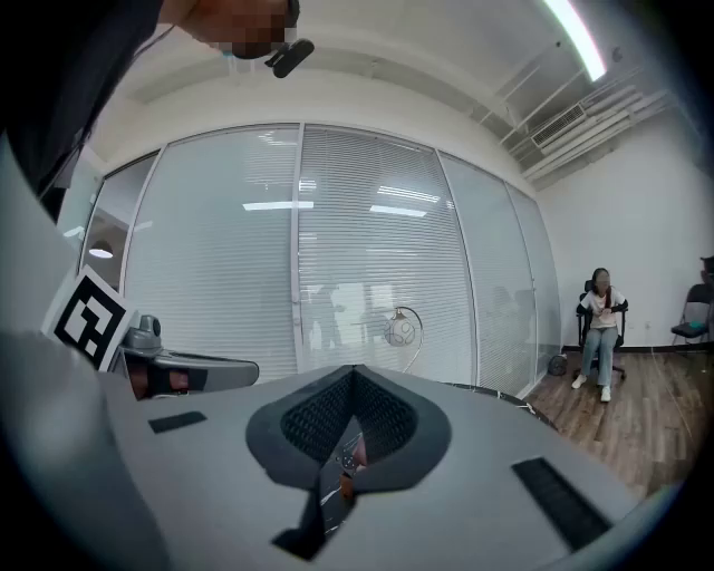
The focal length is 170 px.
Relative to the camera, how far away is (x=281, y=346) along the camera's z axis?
0.705 metres

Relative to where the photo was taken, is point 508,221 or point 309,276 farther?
point 508,221

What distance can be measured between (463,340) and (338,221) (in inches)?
41.41

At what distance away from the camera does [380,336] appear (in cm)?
82.7

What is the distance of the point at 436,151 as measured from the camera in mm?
1160

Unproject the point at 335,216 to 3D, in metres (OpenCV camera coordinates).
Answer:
(-0.119, -0.355, 0.869)

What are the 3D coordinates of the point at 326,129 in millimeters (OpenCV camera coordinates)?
(-224, -1108, 963)

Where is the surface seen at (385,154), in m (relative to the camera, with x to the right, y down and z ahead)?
(0.204, -0.932, 1.043)

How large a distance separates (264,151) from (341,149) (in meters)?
0.502

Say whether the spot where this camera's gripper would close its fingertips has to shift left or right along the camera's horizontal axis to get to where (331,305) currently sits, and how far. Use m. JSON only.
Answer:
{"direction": "left", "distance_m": 0.114}

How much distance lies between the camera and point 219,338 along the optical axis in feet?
2.097

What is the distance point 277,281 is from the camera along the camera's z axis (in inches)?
29.31

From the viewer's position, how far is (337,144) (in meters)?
0.963

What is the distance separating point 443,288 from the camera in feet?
3.149

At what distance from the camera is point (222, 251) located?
27.57 inches

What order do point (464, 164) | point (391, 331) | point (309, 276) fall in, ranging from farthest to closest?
point (464, 164), point (309, 276), point (391, 331)

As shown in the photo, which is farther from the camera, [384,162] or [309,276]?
[384,162]

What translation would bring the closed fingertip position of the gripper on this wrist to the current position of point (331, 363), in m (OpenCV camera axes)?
(-0.113, 0.328, 0.643)

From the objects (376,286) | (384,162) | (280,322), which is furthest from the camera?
(384,162)

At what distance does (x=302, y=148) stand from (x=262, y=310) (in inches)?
39.99

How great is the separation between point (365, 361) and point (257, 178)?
3.804 ft

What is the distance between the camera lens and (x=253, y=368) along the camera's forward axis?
14.8 cm

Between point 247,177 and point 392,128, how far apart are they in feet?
3.822

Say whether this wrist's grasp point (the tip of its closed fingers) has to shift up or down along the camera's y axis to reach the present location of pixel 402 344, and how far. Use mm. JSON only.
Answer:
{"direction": "down", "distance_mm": 191}

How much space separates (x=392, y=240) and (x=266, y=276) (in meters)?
0.686

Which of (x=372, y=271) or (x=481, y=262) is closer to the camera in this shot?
(x=372, y=271)

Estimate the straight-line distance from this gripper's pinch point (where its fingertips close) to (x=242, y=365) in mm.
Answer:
116
